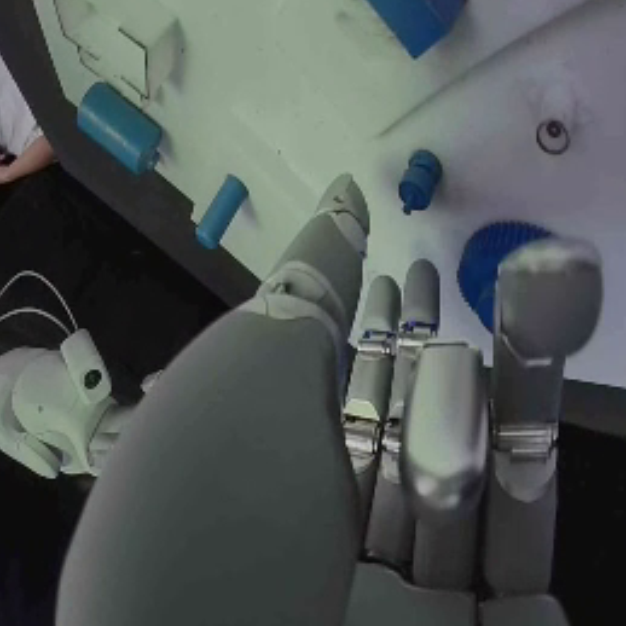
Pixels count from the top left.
Input: dist the spot at pixel column 262, row 8 to the spot at pixel column 470, row 322? In centimetres, please. Number only.
Output: 17.2
Input: Which one is more distant from the lens: the spot at pixel column 262, row 8 or the spot at pixel column 387, row 218?
Output: spot at pixel column 387, row 218
Input: Under 10 centimetres from the camera, the spot at pixel column 310, row 143?
Output: Nope.
Input: Could you estimate how far the spot at pixel column 470, row 322 is from the camera? In centimetres, please. Number only.
Output: 19.2
Input: More than 13 centimetres between the camera and the spot at pixel column 298, row 25?
Output: Nope.
